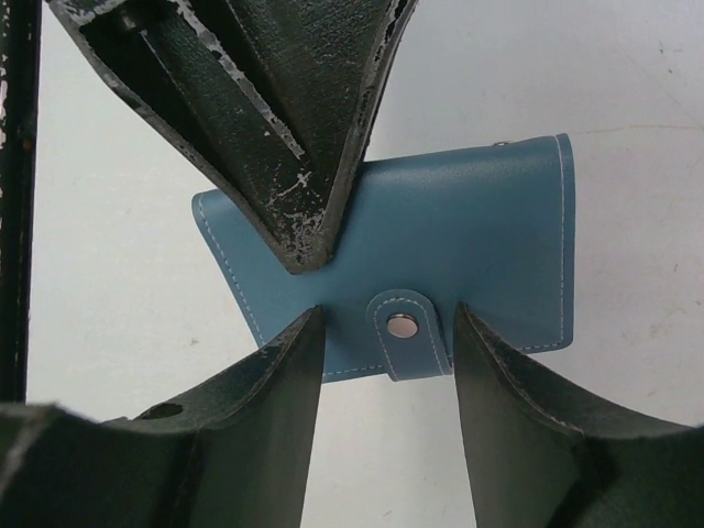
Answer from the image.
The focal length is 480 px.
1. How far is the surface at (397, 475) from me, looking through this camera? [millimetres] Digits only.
317
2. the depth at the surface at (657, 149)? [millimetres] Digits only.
373
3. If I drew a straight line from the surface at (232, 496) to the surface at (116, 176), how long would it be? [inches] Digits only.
10.7
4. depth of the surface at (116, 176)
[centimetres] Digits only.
29.4
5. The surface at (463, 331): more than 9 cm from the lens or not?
Yes.
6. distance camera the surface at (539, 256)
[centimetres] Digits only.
12.9
